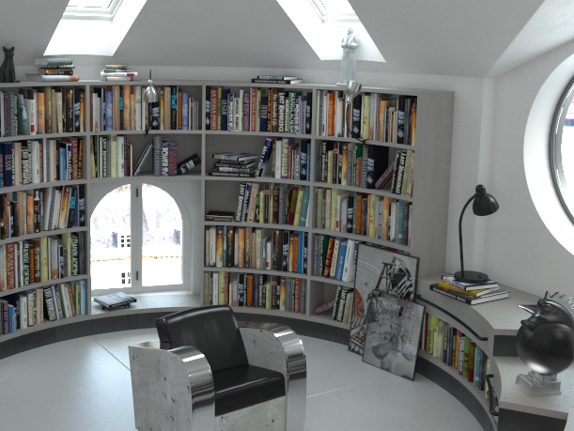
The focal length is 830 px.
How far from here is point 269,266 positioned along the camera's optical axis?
6951 mm

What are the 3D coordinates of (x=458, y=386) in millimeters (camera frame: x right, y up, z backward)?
(1163, -1154, -5793)

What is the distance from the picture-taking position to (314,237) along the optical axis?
267 inches

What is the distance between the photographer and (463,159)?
6114 mm

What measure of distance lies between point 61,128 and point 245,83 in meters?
1.49

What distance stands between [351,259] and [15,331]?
2642 mm

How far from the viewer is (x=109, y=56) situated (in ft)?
21.7

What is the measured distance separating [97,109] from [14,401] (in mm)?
2264

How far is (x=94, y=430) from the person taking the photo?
519 centimetres

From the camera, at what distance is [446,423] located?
5454mm

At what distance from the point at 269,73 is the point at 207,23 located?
81 centimetres

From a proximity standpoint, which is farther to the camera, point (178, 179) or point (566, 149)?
point (566, 149)

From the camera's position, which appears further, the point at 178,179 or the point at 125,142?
the point at 178,179

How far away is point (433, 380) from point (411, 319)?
453 millimetres

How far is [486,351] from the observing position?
5331 millimetres

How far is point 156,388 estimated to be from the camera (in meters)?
4.89

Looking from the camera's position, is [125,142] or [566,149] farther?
[566,149]

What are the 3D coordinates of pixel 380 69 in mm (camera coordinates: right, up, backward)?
(732, 1155, -6526)

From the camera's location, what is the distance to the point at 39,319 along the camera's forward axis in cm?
648

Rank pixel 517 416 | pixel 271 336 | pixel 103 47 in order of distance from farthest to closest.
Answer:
1. pixel 103 47
2. pixel 271 336
3. pixel 517 416

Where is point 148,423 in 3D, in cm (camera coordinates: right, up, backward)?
(-82, -123, -501)

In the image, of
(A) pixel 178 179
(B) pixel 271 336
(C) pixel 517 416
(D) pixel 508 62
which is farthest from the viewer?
(A) pixel 178 179

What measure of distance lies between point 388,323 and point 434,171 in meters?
1.18
